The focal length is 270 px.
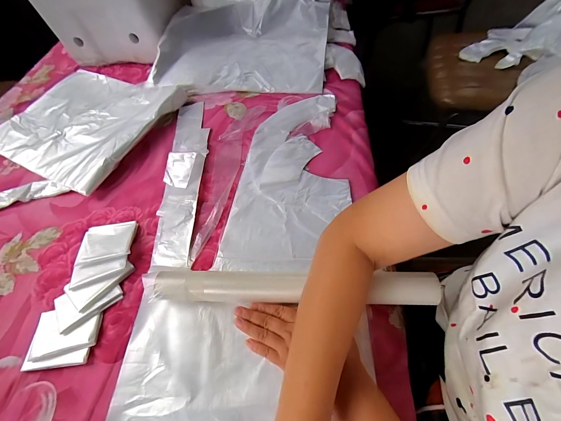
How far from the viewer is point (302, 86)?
0.603 m

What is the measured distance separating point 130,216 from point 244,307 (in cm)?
26.9

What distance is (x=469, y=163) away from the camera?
8.06 inches

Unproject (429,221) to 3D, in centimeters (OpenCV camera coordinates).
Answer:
(12.6, 0.9, 22.6)

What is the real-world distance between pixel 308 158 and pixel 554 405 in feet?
1.347

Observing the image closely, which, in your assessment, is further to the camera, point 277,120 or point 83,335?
point 277,120

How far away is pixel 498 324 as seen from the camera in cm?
20.2

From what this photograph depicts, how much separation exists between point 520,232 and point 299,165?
337mm

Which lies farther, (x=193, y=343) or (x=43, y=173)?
(x=43, y=173)

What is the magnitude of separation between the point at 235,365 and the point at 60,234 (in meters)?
0.378

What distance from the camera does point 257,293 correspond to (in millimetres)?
348

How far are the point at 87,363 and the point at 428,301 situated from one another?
1.425ft

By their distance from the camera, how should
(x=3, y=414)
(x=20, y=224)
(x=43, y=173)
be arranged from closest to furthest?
1. (x=3, y=414)
2. (x=20, y=224)
3. (x=43, y=173)

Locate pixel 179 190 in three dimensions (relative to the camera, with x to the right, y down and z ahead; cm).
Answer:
(-17.8, -3.5, 47.4)

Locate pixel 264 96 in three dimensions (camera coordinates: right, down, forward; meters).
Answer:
(-0.036, -0.259, 0.609)

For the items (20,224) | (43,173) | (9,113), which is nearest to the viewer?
(20,224)

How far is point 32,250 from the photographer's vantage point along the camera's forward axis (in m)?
0.446

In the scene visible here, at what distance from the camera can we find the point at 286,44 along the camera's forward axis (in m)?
0.653

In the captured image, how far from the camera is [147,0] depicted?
2.055 ft

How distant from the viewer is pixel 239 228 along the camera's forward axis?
43.3 cm

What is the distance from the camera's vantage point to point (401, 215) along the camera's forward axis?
0.246 meters

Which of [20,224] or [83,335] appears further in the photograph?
[20,224]

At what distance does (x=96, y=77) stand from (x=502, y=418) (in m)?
0.951
